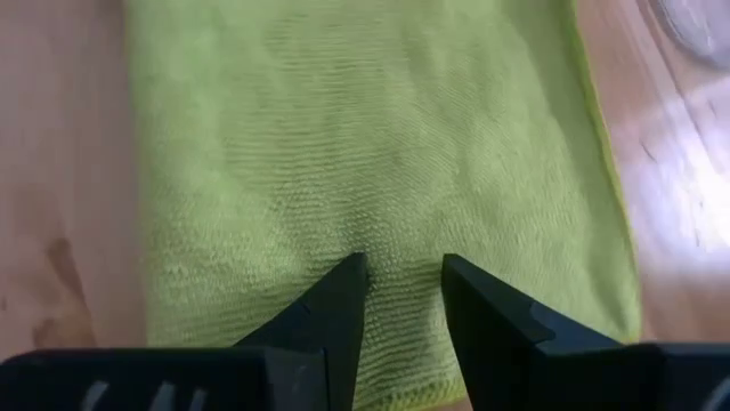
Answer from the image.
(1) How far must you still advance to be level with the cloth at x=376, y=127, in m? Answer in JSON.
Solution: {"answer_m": 0.022}
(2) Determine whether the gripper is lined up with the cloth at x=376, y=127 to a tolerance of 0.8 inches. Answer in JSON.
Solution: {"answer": false}
